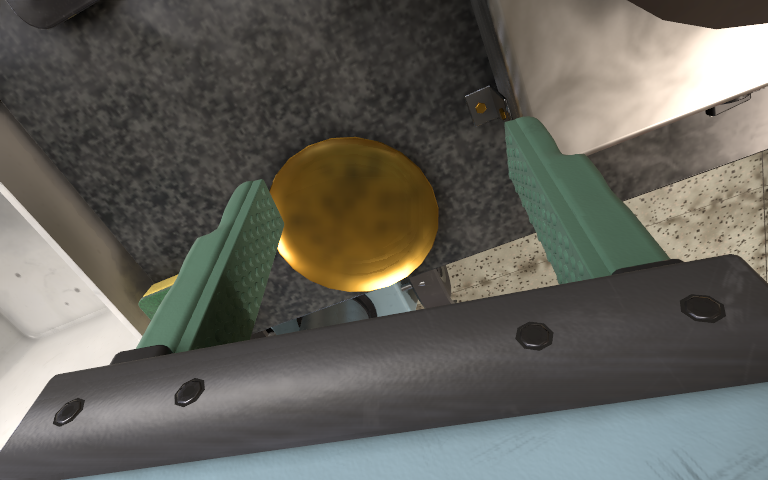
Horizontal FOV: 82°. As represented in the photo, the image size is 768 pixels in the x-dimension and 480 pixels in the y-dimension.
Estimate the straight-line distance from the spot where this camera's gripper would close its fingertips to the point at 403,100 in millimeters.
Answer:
260

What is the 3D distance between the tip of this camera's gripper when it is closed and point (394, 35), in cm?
25.9

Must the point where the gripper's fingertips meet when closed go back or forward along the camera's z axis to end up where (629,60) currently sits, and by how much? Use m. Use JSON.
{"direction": "forward", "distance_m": 0.132}

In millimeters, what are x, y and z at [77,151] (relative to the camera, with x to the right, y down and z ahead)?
(-289, -83, 418)

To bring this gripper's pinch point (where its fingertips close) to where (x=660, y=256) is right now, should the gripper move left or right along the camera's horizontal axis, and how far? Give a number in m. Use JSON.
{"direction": "right", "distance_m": 0.049}

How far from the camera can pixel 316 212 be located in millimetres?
442

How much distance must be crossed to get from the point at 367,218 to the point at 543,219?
1.109 ft

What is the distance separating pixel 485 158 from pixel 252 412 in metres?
0.385

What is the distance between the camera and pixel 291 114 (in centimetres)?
39.8

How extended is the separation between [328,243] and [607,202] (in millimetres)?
379

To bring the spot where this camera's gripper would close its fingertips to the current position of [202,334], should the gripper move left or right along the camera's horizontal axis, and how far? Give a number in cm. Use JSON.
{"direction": "left", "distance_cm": 4.1}

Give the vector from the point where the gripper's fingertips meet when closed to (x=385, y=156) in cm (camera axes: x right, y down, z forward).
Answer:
(0.1, -5.6, 25.9)

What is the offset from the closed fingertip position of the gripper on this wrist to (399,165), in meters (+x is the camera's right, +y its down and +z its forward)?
(0.014, -0.048, 0.263)

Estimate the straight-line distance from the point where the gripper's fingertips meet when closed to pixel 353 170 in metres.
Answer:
0.274

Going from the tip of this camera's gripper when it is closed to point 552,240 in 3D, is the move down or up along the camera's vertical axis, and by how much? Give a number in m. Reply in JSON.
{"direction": "down", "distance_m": 0.022}

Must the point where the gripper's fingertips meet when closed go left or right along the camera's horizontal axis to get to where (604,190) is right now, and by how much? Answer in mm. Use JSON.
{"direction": "right", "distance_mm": 49}

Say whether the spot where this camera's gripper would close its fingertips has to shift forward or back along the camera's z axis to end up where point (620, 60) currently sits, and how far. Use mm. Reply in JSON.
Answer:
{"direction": "forward", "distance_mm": 132}

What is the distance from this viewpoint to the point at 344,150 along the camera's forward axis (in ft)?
1.342

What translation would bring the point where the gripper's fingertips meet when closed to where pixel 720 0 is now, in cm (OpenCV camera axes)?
(17.5, -10.3, 8.0)

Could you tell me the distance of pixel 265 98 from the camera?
1.283 ft
